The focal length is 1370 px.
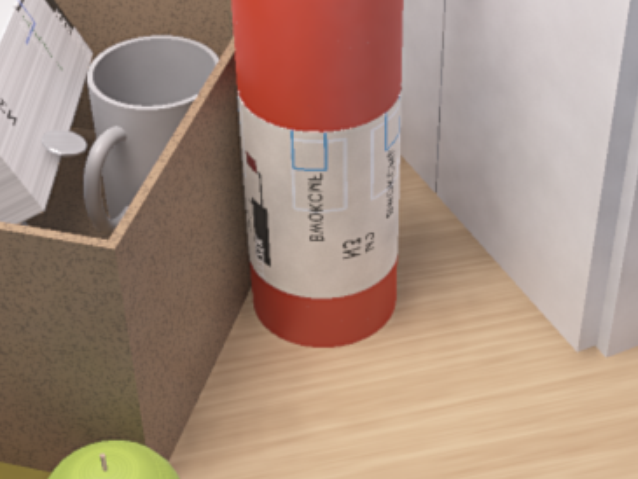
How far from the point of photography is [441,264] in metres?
0.861

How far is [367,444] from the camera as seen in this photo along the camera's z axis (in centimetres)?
74.8

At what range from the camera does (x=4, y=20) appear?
0.796m

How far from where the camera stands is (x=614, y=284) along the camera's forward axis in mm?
762

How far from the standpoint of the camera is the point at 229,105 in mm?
747
